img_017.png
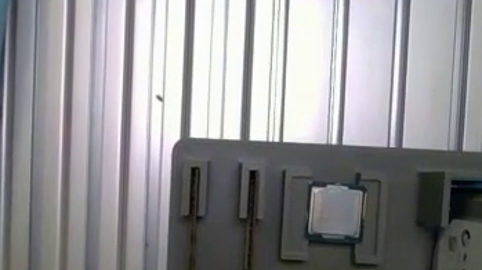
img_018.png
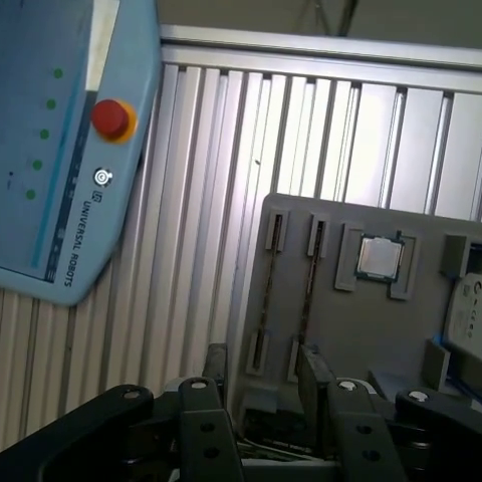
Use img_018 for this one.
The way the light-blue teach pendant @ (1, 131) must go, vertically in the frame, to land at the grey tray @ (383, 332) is down.
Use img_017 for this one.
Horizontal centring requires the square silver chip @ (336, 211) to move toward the left.
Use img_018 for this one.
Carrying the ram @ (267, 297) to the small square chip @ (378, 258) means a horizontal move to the right in the frame.
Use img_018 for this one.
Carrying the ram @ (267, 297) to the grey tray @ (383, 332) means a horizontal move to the right in the frame.
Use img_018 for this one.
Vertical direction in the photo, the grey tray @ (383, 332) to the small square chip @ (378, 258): up.
